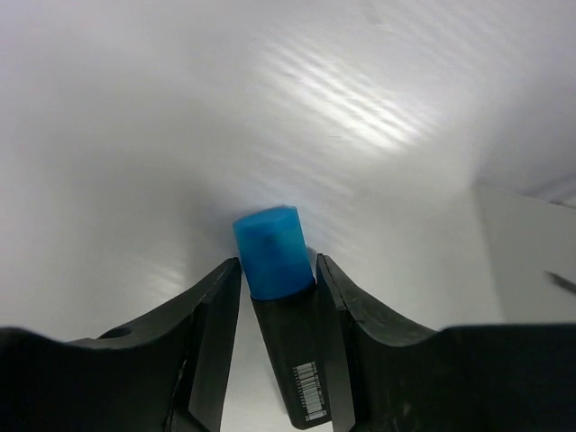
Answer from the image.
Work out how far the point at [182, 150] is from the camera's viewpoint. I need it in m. Around 0.135 meters.
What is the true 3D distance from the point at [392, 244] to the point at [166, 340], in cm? Around 11.5 centimeters.
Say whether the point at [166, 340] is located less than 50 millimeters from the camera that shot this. No.
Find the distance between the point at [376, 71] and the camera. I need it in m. Around 0.138 meters.
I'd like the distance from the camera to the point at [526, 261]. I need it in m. Around 0.152 meters.
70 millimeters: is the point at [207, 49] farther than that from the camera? Yes.
